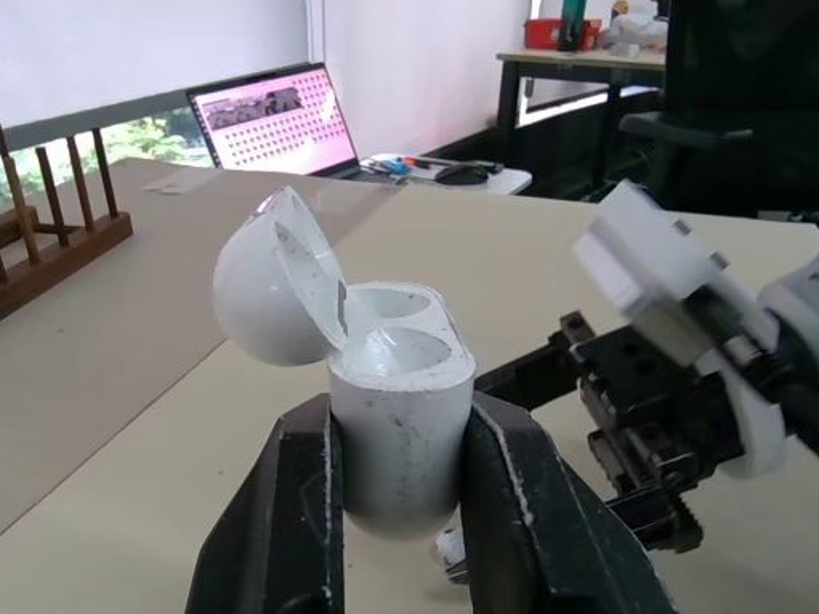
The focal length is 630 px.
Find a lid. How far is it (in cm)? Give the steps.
Location: (279, 287)
Opposite edges: (244, 223), (313, 361)
Size in pixels = √((313 - 244)² + (361 - 223)²) = 154 px
True size ≈ 2.1 cm
Distance = focal length · true size / size in pixels = 630 · 2.1 / 154 = 8.6 cm
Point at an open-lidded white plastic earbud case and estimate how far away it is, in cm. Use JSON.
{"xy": [401, 366], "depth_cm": 8.7}
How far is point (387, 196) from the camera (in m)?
0.639
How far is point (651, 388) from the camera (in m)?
0.201
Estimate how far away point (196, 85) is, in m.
1.077
